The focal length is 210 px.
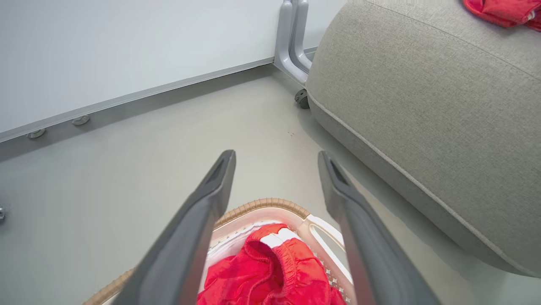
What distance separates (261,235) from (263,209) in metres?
0.03

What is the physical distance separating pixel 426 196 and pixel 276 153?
316 mm

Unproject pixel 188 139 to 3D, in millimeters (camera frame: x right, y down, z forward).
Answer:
(-204, -15, 506)

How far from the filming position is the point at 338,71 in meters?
0.40

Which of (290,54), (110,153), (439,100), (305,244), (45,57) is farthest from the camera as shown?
(290,54)

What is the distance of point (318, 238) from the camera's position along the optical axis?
261 millimetres

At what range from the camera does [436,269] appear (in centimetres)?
38.0

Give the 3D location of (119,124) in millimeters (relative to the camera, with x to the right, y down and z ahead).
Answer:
(-381, -51, 507)

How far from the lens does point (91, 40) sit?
364 millimetres

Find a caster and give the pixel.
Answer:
[302, 100]

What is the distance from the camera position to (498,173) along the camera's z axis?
264 millimetres

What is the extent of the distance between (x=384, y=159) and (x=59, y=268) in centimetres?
59.2

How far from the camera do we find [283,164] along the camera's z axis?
1.627 ft

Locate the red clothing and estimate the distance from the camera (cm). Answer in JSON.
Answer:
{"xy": [270, 275], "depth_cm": 25.6}

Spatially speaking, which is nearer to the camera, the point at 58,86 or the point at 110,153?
the point at 58,86

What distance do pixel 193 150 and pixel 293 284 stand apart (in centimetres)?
36.5

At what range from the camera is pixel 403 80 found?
1.047 feet

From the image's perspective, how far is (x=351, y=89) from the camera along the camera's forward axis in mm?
394

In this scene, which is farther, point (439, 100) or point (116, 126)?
point (116, 126)
